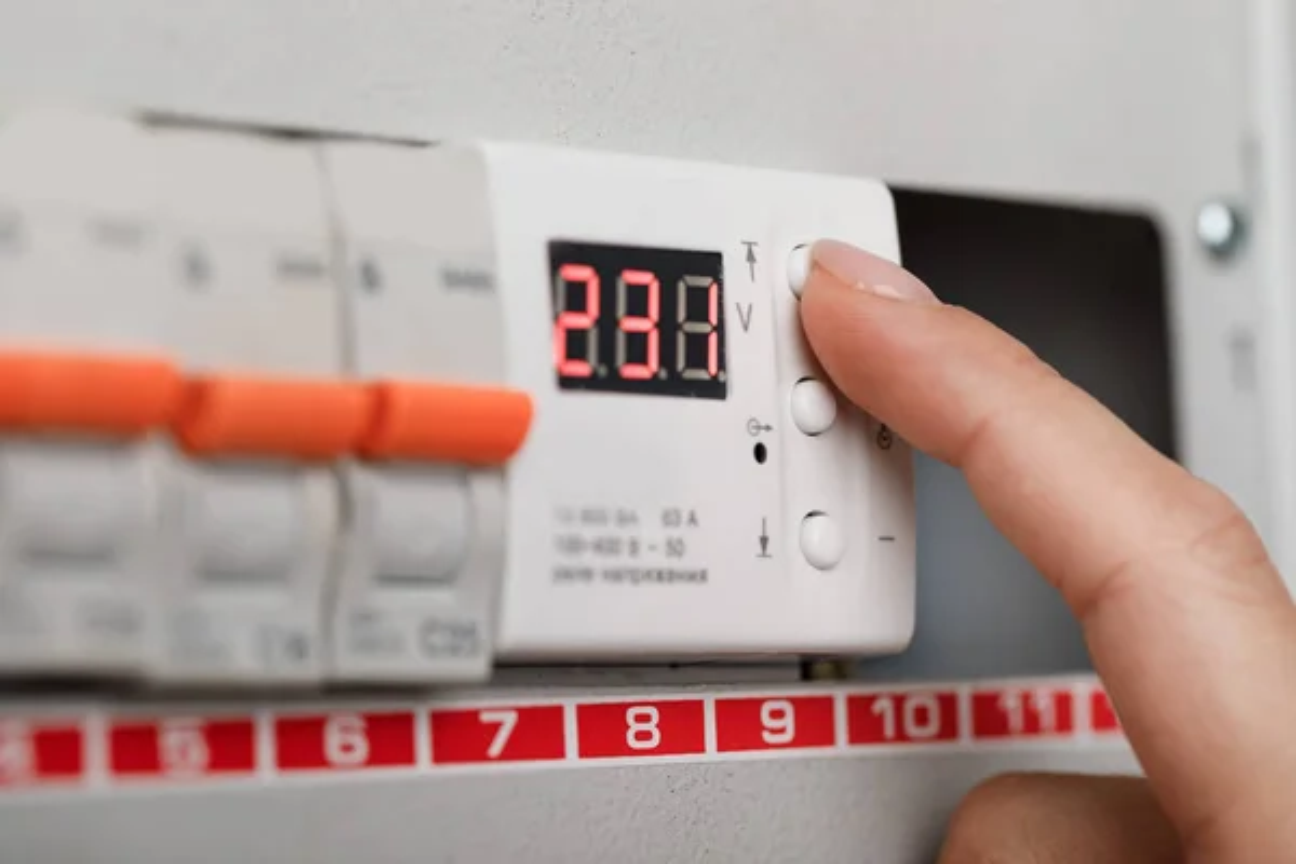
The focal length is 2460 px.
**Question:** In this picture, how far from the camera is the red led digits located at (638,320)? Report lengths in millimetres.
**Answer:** 283 millimetres

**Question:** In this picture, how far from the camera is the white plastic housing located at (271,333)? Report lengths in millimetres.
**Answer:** 258 millimetres

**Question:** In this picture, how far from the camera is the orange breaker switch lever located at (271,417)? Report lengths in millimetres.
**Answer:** 253 millimetres

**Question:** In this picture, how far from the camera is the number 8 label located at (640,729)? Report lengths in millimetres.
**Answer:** 289 millimetres

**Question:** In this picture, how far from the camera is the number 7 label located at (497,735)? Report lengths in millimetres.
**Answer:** 278 millimetres

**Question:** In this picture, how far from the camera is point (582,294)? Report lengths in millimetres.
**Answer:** 280 millimetres

